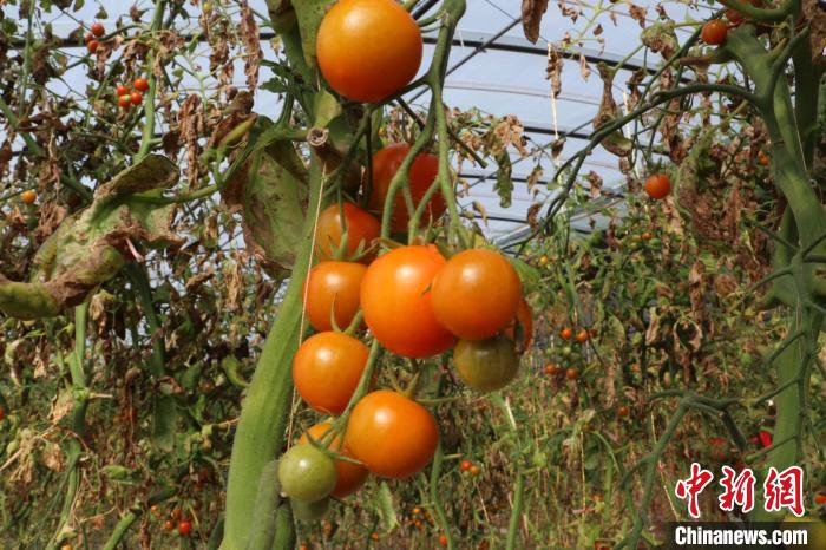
(1) Hey, how wide's the green unripe tomato at <486, 362>?
Solution: 2.4 cm
(2) How long is the tomato at <405, 302> in actual size?
1: 9.6 cm 2: 4.2 cm 3: 6.3 cm 4: 14.5 cm
Solution: 2
